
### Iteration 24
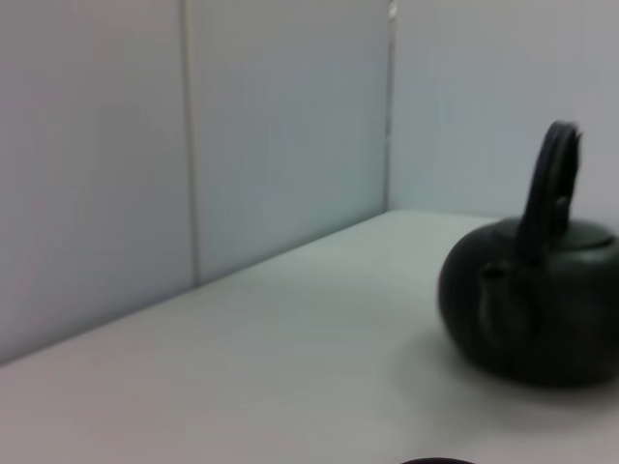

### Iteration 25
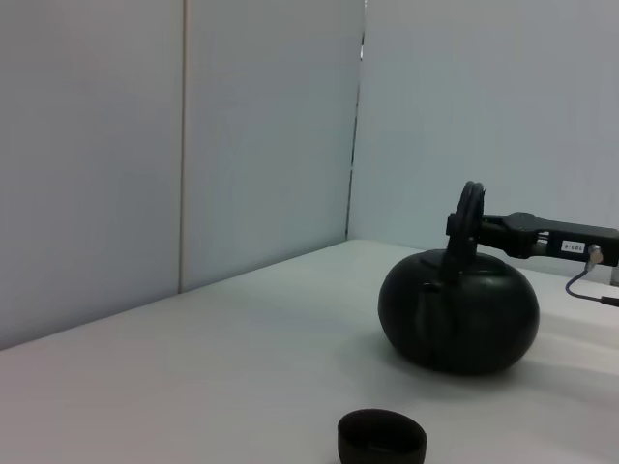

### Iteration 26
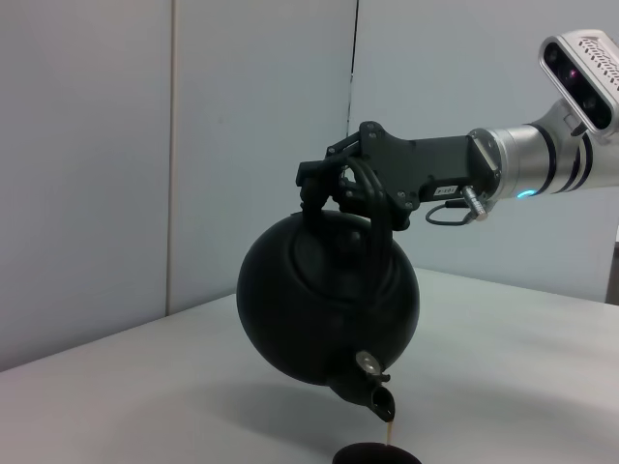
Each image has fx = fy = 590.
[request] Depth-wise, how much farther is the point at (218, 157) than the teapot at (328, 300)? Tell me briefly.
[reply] I'd say 12.5 inches.
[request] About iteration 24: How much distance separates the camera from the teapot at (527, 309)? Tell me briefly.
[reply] Estimated at 12.9 inches.
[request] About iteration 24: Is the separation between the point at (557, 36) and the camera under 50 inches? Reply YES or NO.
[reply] YES.
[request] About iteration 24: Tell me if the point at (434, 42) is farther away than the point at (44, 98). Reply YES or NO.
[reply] YES.
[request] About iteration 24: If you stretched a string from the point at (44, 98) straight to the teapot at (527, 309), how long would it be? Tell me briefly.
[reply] Somewhere around 13.6 inches.
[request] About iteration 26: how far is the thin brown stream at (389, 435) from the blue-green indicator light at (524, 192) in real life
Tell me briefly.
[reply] Around 7.8 inches, point to point.
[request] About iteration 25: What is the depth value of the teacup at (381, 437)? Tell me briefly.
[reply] Its depth is about 14.3 inches.
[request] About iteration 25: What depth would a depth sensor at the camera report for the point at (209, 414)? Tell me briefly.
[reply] Depth: 16.0 inches.
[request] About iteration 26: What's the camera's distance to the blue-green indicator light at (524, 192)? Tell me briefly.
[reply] The blue-green indicator light at (524, 192) sits about 17.0 inches away.
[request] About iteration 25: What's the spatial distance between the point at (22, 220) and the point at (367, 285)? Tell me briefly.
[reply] approx 15.6 inches
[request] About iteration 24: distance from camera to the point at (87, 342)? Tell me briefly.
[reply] That's 17.6 inches.
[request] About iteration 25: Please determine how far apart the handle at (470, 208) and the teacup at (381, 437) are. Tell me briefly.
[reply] Roughly 7.4 inches in a straight line.
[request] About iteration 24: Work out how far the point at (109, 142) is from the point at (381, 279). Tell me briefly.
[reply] It comes to 10.8 inches.
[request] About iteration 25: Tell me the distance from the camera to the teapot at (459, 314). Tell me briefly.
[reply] That's 17.4 inches.
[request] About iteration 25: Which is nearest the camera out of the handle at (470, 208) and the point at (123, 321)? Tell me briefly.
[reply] Looks like the handle at (470, 208).
